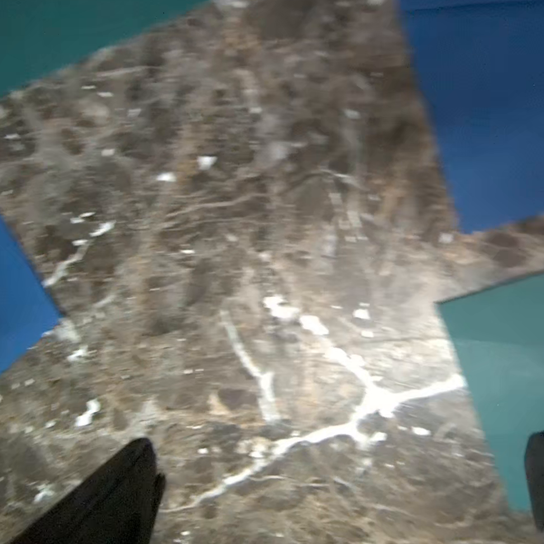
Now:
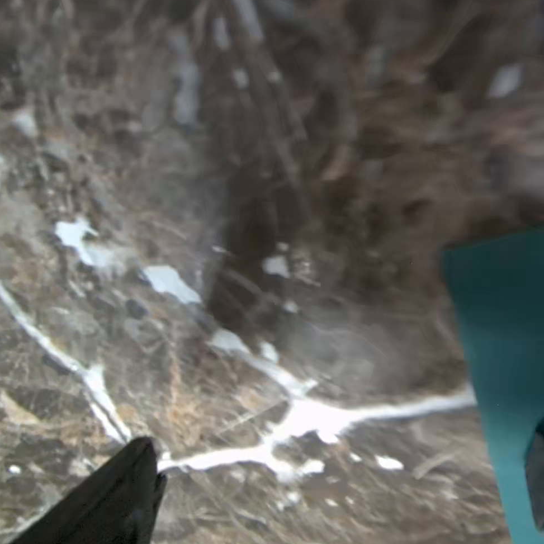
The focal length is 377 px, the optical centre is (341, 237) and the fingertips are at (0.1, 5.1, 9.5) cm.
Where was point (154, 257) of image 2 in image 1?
[306, 312]
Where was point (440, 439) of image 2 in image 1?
[447, 411]
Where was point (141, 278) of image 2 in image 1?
[299, 322]
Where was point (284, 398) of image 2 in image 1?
[362, 388]
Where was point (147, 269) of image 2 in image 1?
[301, 317]
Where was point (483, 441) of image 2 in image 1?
[470, 413]
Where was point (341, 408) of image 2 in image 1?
[393, 393]
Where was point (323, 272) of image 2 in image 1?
[381, 315]
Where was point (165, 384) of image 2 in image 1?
[302, 382]
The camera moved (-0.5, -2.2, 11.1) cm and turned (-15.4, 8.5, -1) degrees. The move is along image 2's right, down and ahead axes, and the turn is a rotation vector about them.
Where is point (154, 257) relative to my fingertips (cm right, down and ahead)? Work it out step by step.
In image 1: (306, 312)
Lens distortion: small
Corrected for the turn = (306, 312) rotated by (15.4, -8.5, 1) degrees = (249, 209)
Disparity in x = 249 - 154 = 95 px
Pixels from centre = 249 - 341 = -92 px
Depth = (focal length × move right - pixels from centre × move ahead) / disparity = (377 × (-0.5) - (-92) × 11.1) / 95 = (-188.5 - (-1021.2)) / 95 = 832.7 / 95 = 8.8 cm
Right of the camera = (x - centre x) × depth / focal length = (154 - 341) × 8.8 / 377 = -4.4 cm
Down from the camera = (y - centre y) × depth / focal length = (257 - 237) × 8.8 / 377 = 0.5 cm
From the fingertips = (right, down, depth) - fingertips = (-4.4, 0.5, 8.8) - (0.1, 5.1, 9.5) = (-4.5, -4.6, -0.7) cm
Is that point where the fingertips would close? no
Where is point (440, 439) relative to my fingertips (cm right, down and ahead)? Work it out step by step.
In image 1: (447, 411)
Lens distortion: small
Corrected for the turn = (447, 411) rotated by (15.4, -8.5, 1) degrees = (381, 297)
Disparity in y = 297 - 439 = -142 px
Pixels from centre = 297 - 237 = 60 px
Depth = (focal length × move down - pixels from centre × move ahead) / disparity = (377 × (-2.2) - 60 × 11.1) / (-142) = (-829.4 - 666) / (-142) = -1495.4 / (-142) = 10.5 cm
Right of the camera ≈ 2.8 cm
Down from the camera ≈ 5.2 cm
From the fingertips = (right, down, depth) - fingertips = (2.8, 5.2, 10.5) - (0.1, 5.1, 9.5) = (2.7, 0.1, 1.0) cm
Is that point where the fingertips would close? maybe
